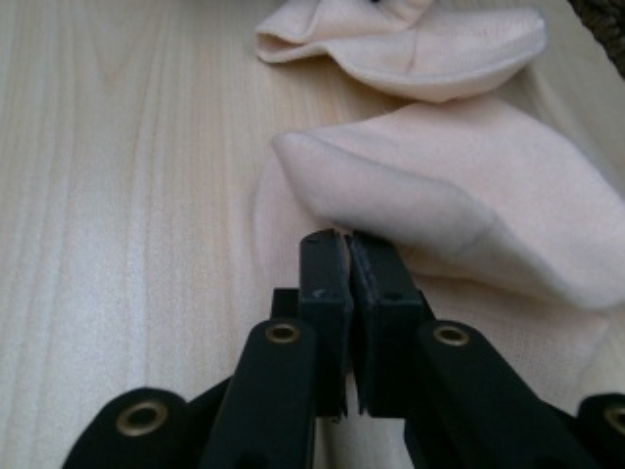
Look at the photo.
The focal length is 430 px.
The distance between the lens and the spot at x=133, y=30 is 15.6 centimeters.
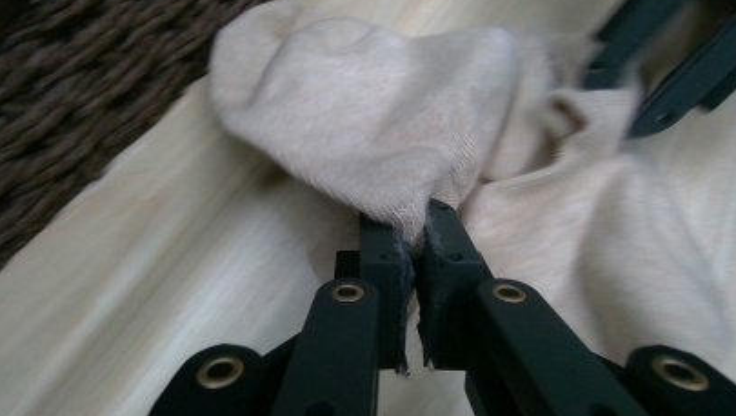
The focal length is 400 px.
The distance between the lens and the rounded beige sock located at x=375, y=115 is 10.1 centimeters.
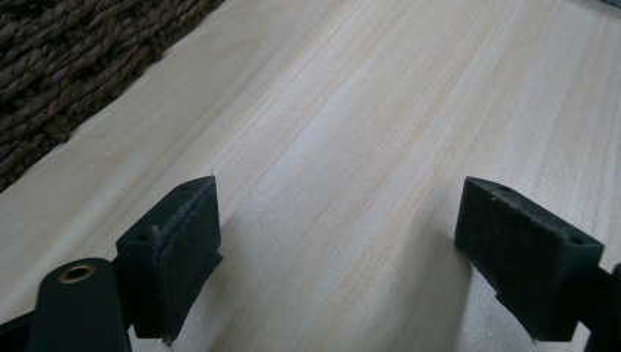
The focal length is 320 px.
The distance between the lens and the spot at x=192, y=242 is 7.2 centimeters.
